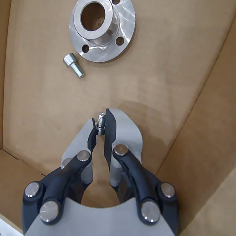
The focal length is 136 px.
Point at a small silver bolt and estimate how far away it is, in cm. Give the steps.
Position in the image: (100, 123)
Edges: (99, 135), (101, 112)
Apparent size = √((101 − 99)² + (135 − 112)²) = 23 px
Real size ≈ 2.0 cm
Depth = focal length × real size / apparent size = 136 × 2.0 / 23 = 11.8 cm
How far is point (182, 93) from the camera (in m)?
0.099
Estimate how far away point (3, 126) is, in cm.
17.2
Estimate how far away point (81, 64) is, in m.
0.118
